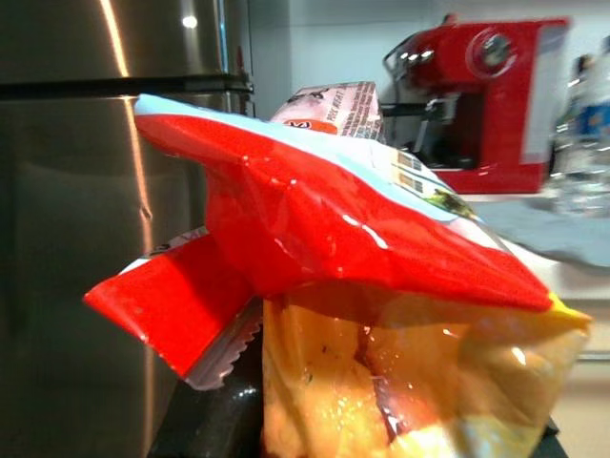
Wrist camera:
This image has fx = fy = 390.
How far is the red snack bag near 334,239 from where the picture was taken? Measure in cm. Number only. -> 5.7
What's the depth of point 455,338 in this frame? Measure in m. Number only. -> 0.062
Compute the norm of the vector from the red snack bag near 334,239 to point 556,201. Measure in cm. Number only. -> 52.7
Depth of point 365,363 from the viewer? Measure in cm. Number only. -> 6.2
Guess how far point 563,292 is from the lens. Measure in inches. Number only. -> 13.3
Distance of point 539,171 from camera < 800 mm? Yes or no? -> Yes.
